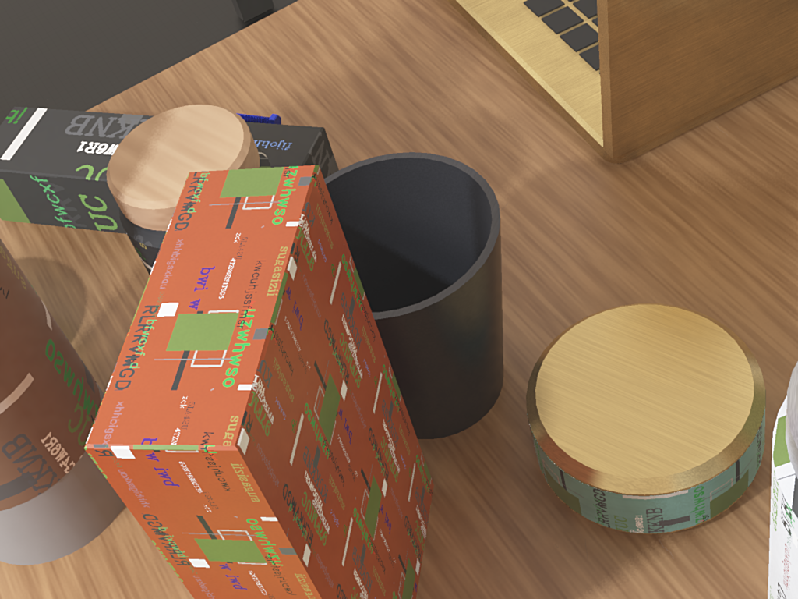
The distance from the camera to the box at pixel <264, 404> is 29.3 cm.
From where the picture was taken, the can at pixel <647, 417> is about 41.9 cm away.
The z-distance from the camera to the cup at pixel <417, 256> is 48.4 cm.
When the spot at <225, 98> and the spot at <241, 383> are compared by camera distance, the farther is the spot at <225, 98>.
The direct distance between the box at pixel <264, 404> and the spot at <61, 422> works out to 17.7 cm.
